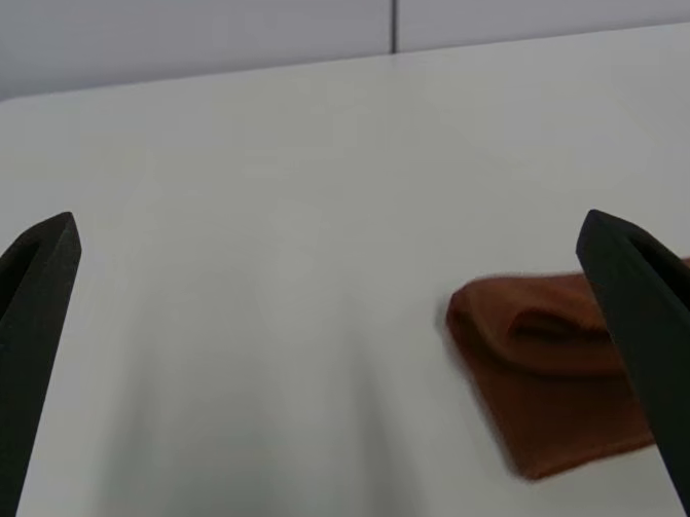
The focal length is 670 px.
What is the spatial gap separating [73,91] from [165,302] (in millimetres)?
319

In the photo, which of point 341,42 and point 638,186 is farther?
point 341,42

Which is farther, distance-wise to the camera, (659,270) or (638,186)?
(638,186)

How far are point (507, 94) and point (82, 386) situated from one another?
39.1 cm

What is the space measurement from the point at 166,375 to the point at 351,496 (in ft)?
0.380

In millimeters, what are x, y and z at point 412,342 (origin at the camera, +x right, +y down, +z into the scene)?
(34, 44, 347)

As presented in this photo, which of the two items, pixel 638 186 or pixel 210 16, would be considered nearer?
pixel 638 186

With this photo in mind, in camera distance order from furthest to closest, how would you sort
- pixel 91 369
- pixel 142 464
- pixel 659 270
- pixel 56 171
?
pixel 56 171 → pixel 91 369 → pixel 142 464 → pixel 659 270

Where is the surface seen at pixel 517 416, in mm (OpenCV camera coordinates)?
(73, 67, 289)

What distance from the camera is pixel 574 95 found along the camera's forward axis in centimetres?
53.6

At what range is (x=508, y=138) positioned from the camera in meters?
0.491

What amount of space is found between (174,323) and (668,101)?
0.402 m

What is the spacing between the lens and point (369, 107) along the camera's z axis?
53.8 centimetres

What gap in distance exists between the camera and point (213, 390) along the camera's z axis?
32.8 centimetres

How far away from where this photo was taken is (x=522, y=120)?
510mm

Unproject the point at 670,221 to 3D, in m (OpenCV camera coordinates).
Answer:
(0.193, -0.022, 0.412)

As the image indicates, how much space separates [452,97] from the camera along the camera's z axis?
0.545 meters

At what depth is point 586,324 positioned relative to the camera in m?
0.290

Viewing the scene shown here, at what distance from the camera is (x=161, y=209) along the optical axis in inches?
17.60

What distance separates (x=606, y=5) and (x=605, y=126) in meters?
0.177

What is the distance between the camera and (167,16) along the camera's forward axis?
0.570 meters

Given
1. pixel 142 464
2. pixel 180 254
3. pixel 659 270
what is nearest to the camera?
pixel 659 270

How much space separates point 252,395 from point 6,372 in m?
0.248
